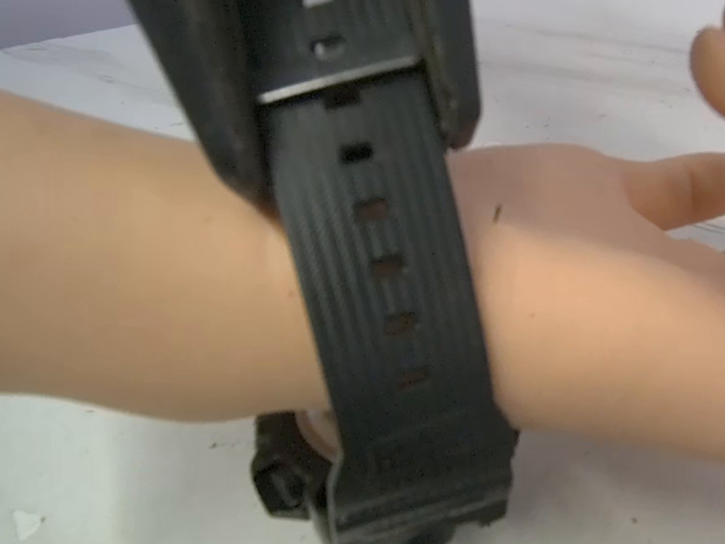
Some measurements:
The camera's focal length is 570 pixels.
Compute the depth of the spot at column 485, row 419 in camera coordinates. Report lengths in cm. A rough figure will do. 7
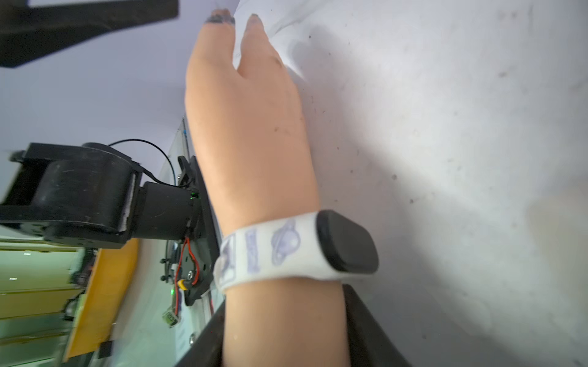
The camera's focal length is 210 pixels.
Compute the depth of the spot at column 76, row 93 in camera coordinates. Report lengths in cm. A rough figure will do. 41
